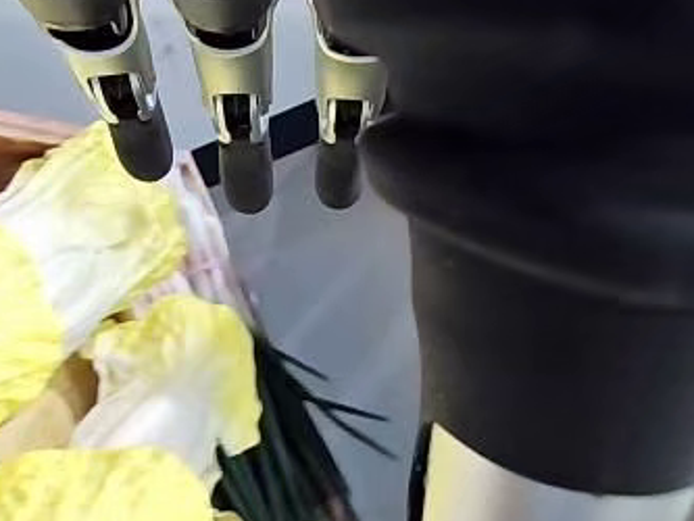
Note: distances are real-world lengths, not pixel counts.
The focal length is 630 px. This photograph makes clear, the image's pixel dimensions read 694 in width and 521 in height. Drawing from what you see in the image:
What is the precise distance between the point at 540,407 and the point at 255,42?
120 mm

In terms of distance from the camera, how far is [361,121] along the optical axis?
0.156 m

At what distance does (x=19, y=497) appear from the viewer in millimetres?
195

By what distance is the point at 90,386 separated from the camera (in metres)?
0.349

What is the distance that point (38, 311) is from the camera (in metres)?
0.225

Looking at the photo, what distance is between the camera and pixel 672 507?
6.4 cm

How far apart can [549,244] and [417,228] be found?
0.61 inches

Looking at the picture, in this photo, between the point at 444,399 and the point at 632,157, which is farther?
the point at 444,399

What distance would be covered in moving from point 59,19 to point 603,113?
0.352 ft

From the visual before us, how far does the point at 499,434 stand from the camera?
0.066 metres

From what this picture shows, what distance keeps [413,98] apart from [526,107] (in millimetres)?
12

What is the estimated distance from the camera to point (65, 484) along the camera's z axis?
204 mm

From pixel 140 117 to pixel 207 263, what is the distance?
0.382 meters

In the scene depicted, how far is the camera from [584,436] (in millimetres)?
61

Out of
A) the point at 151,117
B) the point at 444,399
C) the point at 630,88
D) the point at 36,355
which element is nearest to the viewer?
the point at 630,88

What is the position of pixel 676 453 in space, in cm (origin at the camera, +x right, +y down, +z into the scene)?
(3.3, 1.9, 6.0)

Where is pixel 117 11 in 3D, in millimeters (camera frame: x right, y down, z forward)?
(-43, -46, 121)

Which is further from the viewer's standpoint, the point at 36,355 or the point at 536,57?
the point at 36,355

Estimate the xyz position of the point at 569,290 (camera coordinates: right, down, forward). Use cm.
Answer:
(2.0, 0.3, 5.5)

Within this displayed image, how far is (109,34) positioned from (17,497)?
14.6 centimetres

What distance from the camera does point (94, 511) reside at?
0.660ft

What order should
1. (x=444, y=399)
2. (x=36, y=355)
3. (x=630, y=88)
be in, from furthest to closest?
(x=36, y=355)
(x=444, y=399)
(x=630, y=88)

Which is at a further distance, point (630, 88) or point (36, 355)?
point (36, 355)
